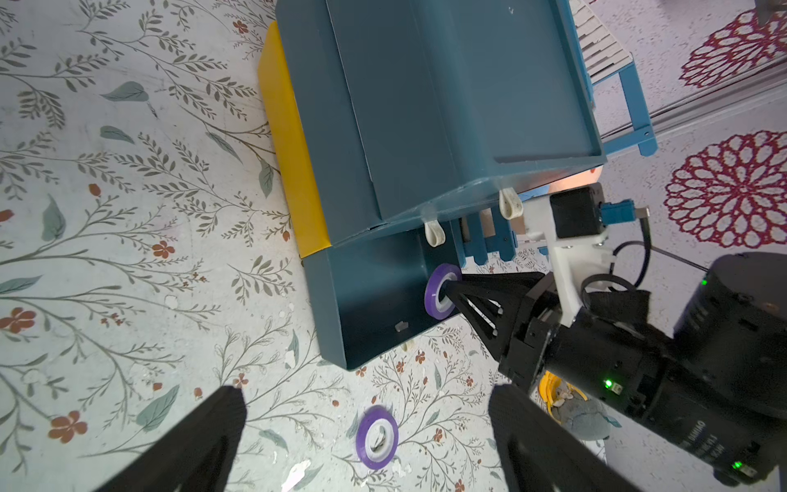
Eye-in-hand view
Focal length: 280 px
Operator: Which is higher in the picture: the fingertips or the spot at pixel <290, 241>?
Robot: The spot at pixel <290, 241>.
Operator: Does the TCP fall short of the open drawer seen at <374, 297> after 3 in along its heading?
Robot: Yep.
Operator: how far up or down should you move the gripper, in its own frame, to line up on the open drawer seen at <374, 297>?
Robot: Down: 4.7 in.
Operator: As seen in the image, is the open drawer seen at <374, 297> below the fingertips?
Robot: Nope.
